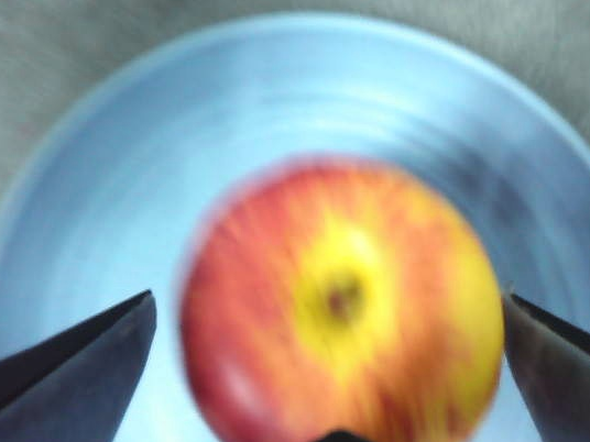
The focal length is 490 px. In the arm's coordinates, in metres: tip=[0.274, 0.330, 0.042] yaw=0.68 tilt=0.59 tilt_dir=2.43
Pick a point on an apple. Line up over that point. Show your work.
Apple: pixel (340, 308)
Going straight down, the gripper lands at: (332, 304)
Error right in the picture ≈ 0.007 m
Error up in the picture ≈ -0.001 m
Picture right, in the arm's axes = (cos(yaw), sin(yaw)) = (cos(0.68), sin(0.68)) = (0.778, 0.629)
Picture up, in the arm's axes = (-sin(yaw), cos(yaw)) = (-0.629, 0.778)
Move = error right × picture right + error up × picture up = 0.007 × (0.778, 0.629) + (-0.001) × (-0.629, 0.778) = (0.006, 0.004) m
Goal = tip + move = (0.274, 0.330) + (0.006, 0.004) = (0.280, 0.334) m
Distance to move = √(0.006² + 0.004²) = 0.007 m
Lined up before moving (within 0.02 m)? 0.007 < 0.02, so yes
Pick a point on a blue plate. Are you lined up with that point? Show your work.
Blue plate: pixel (244, 95)
Going straight down, the gripper lands at: (332, 304)
Error right in the picture ≈ -0.032 m
Error up in the picture ≈ 0.068 m
Picture right, in the arm's axes = (cos(yaw), sin(yaw)) = (cos(0.68), sin(0.68)) = (0.778, 0.629)
Picture up, in the arm's axes = (-sin(yaw), cos(yaw)) = (-0.629, 0.778)
Move = error right × picture right + error up × picture up = -0.032 × (0.778, 0.629) + 0.068 × (-0.629, 0.778) = (-0.068, 0.033) m
Goal = tip + move = (0.274, 0.330) + (-0.068, 0.033) = (0.206, 0.363) m
Distance to move = √((-0.068)² + 0.033²) = 0.076 m
Lined up (within 0.02 m)? 0.076 ≥ 0.02, so no
